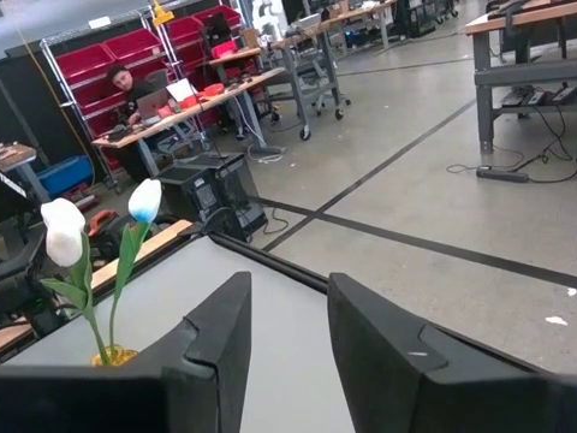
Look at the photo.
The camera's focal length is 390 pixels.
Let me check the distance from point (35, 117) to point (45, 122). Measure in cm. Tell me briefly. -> Estimated: 9 cm.
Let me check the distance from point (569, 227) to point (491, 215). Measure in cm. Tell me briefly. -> Estimated: 33 cm.
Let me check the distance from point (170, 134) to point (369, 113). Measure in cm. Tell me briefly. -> Estimated: 206 cm.
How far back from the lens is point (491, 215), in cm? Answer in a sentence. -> It's 209 cm away.
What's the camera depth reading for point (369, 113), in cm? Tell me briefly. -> Depth: 414 cm.
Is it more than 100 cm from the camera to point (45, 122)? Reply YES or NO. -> YES
